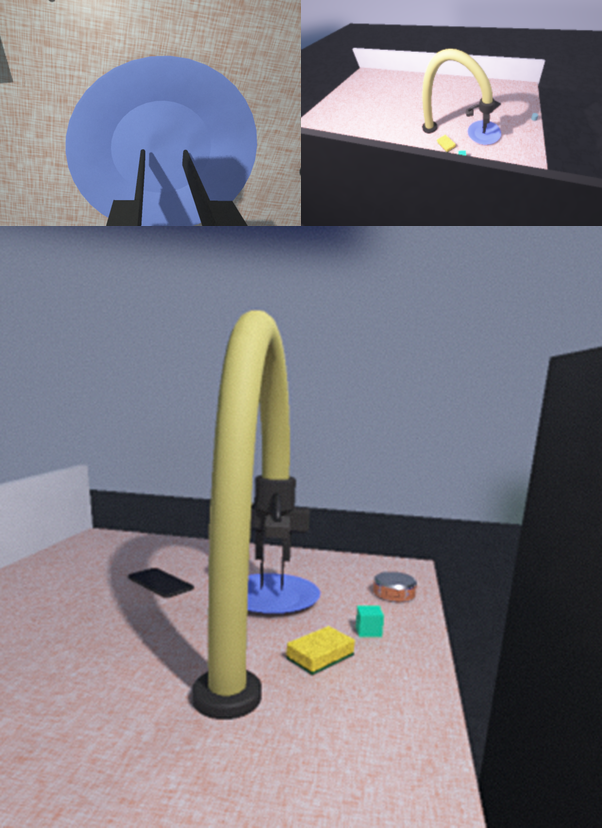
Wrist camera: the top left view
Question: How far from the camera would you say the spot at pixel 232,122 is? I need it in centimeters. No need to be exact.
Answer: Estimated at 15 cm.

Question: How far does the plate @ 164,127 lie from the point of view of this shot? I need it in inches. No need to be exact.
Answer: The depth is 6 in.

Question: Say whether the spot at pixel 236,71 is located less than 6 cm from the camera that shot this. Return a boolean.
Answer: False

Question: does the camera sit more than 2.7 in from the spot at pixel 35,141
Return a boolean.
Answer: True

